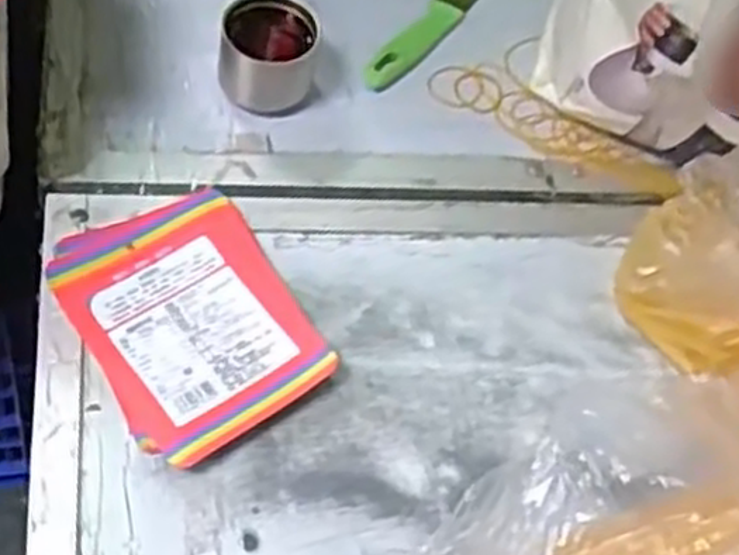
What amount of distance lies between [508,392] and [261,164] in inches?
8.08

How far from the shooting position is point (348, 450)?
55.8cm

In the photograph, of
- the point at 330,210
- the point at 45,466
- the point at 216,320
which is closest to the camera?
the point at 45,466

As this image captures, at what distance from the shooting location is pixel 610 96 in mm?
668

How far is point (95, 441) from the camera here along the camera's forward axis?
53.3 centimetres

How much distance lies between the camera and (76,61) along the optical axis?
663mm

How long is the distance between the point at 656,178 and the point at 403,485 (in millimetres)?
270

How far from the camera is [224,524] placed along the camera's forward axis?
20.60 inches

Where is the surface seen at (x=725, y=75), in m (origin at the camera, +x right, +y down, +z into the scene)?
(0.185, -0.107, 0.593)

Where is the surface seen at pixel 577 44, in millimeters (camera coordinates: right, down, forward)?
(128, -146, 688)

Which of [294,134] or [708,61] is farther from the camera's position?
[294,134]

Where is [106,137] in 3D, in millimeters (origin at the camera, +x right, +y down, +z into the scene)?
(-166, -89, 633)

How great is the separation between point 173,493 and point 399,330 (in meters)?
0.166

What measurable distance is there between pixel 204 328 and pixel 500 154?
239mm

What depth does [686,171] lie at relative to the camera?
0.681 metres

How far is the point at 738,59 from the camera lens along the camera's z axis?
583 mm

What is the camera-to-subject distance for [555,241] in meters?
0.661

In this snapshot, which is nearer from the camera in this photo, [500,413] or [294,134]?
[500,413]

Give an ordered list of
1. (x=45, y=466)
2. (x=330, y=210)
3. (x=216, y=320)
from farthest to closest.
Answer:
(x=330, y=210), (x=216, y=320), (x=45, y=466)

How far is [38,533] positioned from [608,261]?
1.238ft

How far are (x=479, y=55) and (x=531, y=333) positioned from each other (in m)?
0.212

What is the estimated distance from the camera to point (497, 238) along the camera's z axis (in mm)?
656

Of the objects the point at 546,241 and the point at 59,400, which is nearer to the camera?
the point at 59,400
